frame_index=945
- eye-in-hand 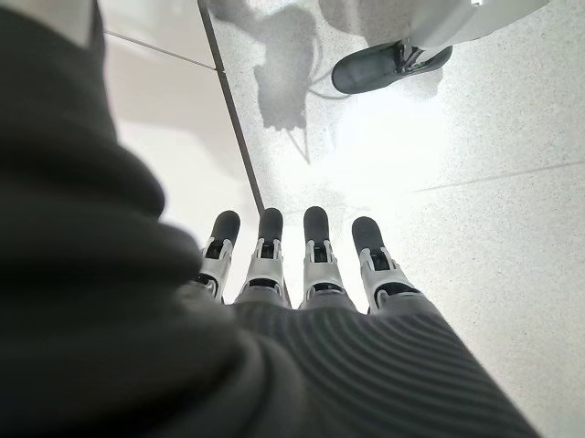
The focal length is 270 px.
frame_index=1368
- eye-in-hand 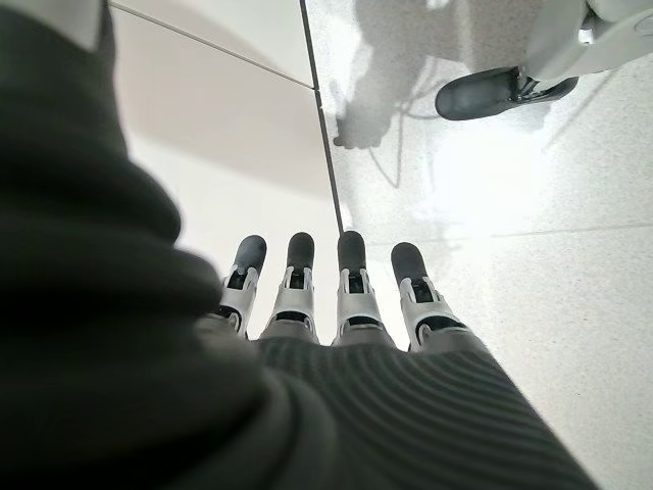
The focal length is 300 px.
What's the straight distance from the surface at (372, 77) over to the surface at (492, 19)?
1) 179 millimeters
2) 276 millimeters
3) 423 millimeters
1
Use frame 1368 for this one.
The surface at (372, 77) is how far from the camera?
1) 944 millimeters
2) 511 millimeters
2
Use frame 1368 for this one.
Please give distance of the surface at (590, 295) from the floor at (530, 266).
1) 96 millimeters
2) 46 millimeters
1
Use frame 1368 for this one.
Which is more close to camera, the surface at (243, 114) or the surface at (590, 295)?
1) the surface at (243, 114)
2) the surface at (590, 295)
1
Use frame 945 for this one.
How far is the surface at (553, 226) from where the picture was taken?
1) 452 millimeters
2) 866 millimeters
1
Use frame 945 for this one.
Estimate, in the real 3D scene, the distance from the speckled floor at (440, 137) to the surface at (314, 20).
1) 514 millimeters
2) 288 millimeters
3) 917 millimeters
2
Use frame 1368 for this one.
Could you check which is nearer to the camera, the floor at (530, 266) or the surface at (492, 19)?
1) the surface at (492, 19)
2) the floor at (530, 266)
1
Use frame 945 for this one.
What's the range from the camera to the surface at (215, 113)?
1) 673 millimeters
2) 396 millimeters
2
